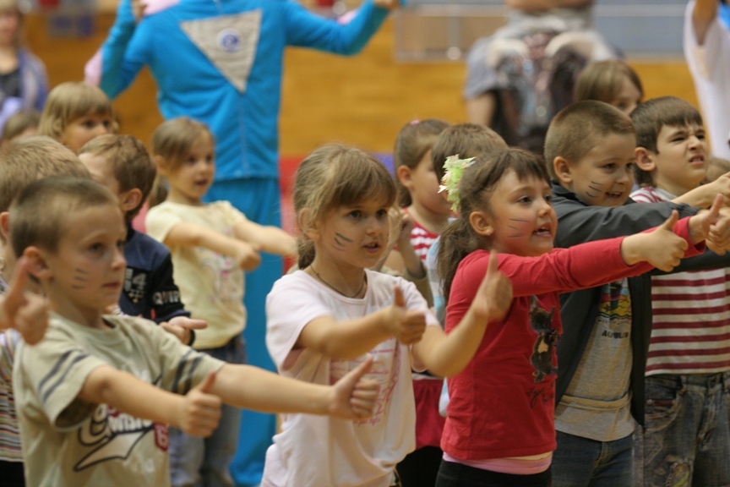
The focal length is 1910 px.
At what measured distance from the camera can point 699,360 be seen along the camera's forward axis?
17.6 feet

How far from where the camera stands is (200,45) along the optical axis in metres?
8.20

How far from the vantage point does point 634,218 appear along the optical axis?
4.62 metres

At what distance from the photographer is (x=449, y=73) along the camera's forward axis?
13164mm

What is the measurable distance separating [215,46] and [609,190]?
11.6 feet

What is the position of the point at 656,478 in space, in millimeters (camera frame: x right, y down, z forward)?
(815, 659, 5332)

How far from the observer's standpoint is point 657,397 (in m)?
5.37

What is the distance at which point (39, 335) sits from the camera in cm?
337

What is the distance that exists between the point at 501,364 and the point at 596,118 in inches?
35.3

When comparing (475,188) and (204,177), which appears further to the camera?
(204,177)

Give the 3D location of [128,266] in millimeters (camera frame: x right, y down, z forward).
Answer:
(-673, 66, 5406)

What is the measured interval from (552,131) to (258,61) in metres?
3.30

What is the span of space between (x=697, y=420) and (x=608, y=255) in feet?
4.94

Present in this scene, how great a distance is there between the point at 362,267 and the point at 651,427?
1.33 metres

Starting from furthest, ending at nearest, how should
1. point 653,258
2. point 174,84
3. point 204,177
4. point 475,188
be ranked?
1. point 174,84
2. point 204,177
3. point 475,188
4. point 653,258

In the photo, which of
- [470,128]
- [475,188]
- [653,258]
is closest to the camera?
[653,258]

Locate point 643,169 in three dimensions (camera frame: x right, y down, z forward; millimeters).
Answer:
(819, -217, 5602)

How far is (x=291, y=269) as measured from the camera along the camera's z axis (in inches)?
187

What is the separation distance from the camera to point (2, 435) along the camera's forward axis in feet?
14.6

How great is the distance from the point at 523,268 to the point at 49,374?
3.93 feet

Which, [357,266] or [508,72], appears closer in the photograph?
[357,266]

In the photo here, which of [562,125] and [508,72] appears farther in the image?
[508,72]

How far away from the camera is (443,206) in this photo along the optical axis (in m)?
6.05
